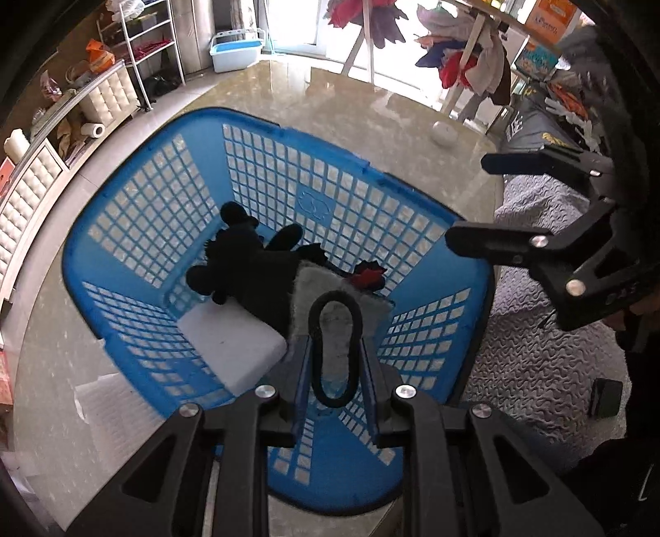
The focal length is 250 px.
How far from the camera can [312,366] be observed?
119mm

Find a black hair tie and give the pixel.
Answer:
(335, 347)

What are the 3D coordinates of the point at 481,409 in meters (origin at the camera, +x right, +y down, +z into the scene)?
(0.047, 0.042, 0.062)

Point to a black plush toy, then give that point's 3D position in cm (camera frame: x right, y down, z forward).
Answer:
(247,269), at (-7.0, -0.6, 19.7)

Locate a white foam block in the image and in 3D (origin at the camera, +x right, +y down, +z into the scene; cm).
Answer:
(231, 343), at (-7.7, 5.0, 17.7)

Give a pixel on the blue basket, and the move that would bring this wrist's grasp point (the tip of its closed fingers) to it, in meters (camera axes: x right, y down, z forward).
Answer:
(136,215), offset (-0.166, -0.087, 0.031)

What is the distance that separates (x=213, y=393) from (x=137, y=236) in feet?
0.49

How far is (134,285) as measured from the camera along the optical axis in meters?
0.18

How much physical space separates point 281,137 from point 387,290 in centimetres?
15.6

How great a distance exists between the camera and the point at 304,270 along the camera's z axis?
0.18 metres

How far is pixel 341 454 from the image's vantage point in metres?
0.12

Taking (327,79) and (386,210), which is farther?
(327,79)

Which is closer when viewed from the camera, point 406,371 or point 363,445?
point 363,445

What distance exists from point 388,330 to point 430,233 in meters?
0.10

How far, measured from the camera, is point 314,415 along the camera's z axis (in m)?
0.20

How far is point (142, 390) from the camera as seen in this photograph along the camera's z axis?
0.285 feet

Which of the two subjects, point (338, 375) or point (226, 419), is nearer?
point (226, 419)

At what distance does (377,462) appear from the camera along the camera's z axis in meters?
0.10

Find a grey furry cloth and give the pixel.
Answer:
[329,285]

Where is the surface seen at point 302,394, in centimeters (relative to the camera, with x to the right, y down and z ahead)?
(-1.1, 4.1, 8.2)

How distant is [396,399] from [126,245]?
0.746ft

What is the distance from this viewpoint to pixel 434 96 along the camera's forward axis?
3.905ft
